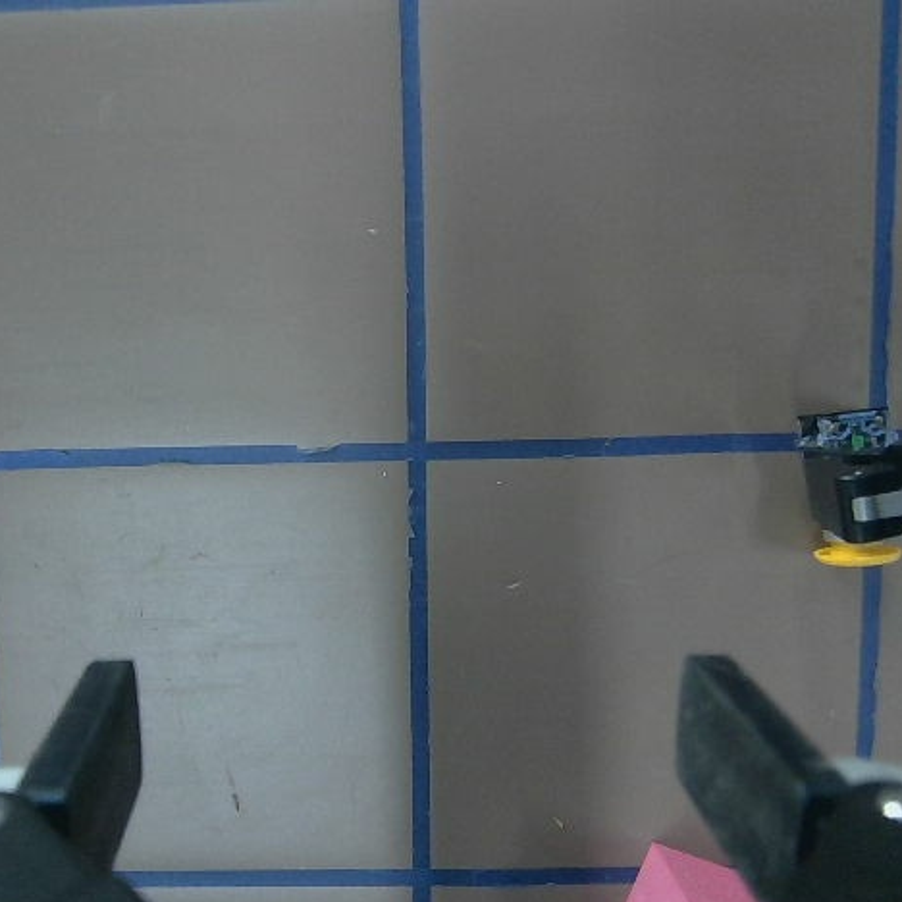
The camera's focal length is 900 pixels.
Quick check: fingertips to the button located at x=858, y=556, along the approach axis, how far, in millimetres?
approximately 291 millimetres

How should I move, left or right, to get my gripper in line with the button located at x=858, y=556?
right

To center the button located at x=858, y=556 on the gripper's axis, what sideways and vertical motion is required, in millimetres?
right 241 millimetres, then down 70 millimetres

